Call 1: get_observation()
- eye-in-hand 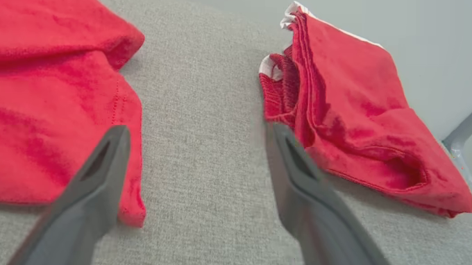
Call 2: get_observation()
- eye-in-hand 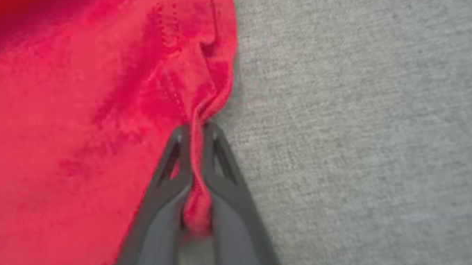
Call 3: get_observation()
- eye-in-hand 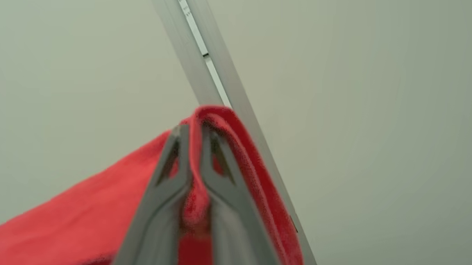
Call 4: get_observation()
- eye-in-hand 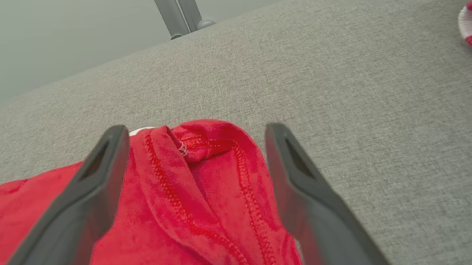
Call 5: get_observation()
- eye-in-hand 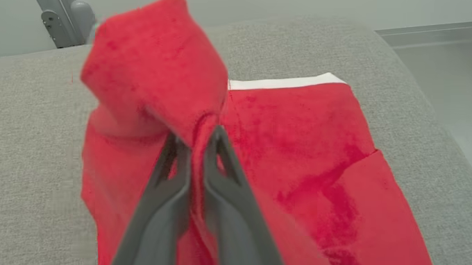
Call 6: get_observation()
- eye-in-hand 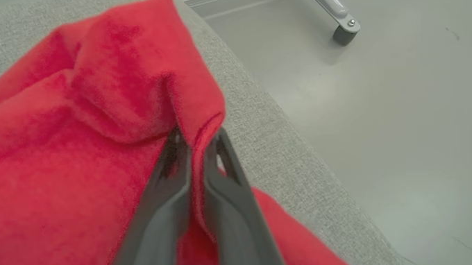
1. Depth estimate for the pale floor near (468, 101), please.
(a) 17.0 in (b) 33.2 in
(b) 33.2 in
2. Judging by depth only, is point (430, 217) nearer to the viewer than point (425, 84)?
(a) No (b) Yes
(b) Yes
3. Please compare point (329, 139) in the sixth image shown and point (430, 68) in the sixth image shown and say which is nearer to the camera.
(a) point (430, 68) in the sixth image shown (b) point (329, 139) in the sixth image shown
(b) point (329, 139) in the sixth image shown
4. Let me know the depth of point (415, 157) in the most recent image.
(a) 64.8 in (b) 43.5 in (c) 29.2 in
(c) 29.2 in
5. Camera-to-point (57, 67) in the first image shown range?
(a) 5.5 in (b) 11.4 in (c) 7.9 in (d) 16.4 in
(c) 7.9 in
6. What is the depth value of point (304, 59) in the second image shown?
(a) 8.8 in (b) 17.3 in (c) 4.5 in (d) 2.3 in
(c) 4.5 in
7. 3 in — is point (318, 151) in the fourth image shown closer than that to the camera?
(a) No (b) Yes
(a) No
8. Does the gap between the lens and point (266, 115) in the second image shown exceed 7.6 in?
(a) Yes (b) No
(b) No
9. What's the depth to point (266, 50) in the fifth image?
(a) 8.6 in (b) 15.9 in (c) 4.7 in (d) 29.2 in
(b) 15.9 in
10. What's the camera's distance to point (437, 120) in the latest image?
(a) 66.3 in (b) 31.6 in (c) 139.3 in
(b) 31.6 in
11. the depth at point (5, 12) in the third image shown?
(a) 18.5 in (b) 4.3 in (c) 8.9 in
(a) 18.5 in
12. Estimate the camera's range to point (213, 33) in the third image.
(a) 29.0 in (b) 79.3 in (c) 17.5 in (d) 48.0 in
(c) 17.5 in
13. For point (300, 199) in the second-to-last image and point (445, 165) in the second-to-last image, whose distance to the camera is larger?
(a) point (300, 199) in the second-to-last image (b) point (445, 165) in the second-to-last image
(b) point (445, 165) in the second-to-last image
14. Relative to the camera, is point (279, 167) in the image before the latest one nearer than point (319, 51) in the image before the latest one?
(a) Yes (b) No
(a) Yes
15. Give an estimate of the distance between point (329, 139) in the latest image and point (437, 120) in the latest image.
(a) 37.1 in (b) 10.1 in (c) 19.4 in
(b) 10.1 in
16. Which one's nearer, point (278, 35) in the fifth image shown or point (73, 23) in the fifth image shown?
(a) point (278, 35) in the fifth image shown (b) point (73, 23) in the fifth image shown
(a) point (278, 35) in the fifth image shown
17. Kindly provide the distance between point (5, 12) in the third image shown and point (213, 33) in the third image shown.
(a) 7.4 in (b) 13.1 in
(b) 13.1 in
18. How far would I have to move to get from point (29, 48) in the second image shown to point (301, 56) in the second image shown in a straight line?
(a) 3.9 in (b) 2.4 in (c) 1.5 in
(a) 3.9 in
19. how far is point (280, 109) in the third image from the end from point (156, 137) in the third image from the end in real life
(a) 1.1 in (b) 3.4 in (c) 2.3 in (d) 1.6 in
(b) 3.4 in
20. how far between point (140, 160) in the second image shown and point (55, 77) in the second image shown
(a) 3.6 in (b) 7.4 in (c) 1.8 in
(c) 1.8 in
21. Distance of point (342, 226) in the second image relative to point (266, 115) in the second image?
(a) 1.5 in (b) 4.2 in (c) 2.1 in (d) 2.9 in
(a) 1.5 in
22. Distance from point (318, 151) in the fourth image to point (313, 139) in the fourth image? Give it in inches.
0.3 in
